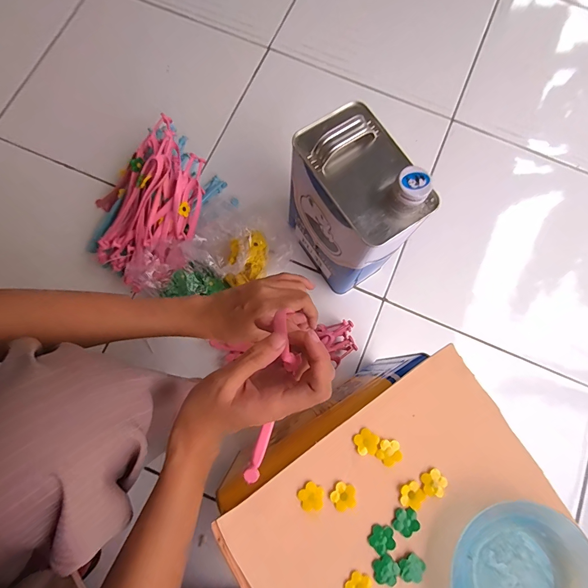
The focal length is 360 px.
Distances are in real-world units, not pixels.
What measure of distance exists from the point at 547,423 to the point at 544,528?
40.2 cm

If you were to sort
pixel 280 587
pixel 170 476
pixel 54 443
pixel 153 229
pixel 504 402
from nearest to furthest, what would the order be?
1. pixel 54 443
2. pixel 170 476
3. pixel 280 587
4. pixel 153 229
5. pixel 504 402

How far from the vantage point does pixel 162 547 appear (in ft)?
0.86

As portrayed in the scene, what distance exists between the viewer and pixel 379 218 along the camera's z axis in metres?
0.40

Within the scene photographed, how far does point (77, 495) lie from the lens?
21.8cm

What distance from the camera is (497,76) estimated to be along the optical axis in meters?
0.73

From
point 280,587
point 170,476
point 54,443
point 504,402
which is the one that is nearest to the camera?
point 54,443

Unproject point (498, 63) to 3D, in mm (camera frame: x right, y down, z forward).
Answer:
(424, -478, 738)

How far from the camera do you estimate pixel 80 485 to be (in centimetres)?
21.8

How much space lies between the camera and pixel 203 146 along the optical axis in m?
0.66

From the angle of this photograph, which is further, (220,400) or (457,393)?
(457,393)

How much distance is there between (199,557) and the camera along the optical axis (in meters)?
0.52

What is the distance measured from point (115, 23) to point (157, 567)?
0.90 m

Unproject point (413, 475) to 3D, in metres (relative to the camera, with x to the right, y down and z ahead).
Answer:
(0.111, 0.169, 0.332)

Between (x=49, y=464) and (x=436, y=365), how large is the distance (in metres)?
0.32

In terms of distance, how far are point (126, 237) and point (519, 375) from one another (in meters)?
0.76

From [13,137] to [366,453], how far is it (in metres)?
0.82

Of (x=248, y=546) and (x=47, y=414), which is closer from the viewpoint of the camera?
(x=47, y=414)

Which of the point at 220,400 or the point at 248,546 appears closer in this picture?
the point at 220,400

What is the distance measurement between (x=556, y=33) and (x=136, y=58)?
34.90 inches

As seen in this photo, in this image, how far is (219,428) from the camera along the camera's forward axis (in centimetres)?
25.8

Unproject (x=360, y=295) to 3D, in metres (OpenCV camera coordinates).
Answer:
(0.116, 0.003, 0.621)

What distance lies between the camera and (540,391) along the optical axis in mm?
668
